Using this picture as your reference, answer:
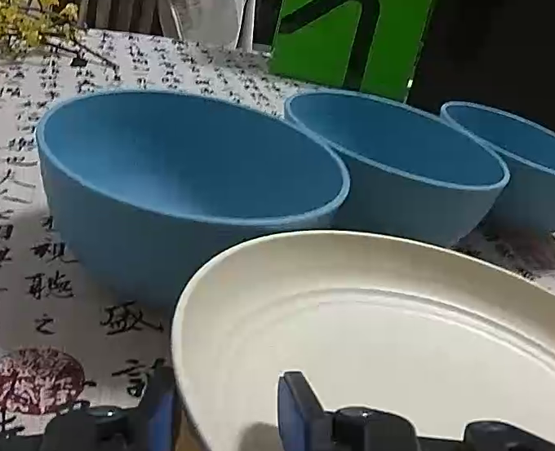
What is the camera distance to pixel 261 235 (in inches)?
9.13

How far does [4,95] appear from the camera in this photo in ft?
1.61

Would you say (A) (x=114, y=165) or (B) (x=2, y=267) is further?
(A) (x=114, y=165)

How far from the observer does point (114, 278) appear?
0.856 feet

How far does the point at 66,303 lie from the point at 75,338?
0.02 m

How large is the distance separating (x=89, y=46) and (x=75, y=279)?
18.59 inches

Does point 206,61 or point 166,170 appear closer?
point 166,170

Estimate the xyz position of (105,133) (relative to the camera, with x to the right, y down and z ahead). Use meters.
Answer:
(-0.095, -0.052, 0.329)

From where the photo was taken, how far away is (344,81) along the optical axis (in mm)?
746

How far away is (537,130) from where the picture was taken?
528 mm

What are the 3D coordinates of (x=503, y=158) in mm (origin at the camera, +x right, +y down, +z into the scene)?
(162, -48, 416)

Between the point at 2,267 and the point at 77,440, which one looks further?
the point at 2,267

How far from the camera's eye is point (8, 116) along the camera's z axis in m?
0.45

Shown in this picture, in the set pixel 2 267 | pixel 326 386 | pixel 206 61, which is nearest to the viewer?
pixel 326 386

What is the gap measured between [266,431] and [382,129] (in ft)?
1.07

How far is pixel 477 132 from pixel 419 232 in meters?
0.23

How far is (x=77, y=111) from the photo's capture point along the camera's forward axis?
1.010 feet

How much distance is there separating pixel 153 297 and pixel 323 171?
11.3 centimetres

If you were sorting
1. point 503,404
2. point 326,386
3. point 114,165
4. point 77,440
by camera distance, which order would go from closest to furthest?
1. point 77,440
2. point 326,386
3. point 503,404
4. point 114,165

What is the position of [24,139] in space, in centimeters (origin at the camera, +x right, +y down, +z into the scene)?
(-18.6, -6.5, 42.1)

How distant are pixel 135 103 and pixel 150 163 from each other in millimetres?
36

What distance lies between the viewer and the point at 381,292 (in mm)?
248

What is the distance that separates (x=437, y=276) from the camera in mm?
255
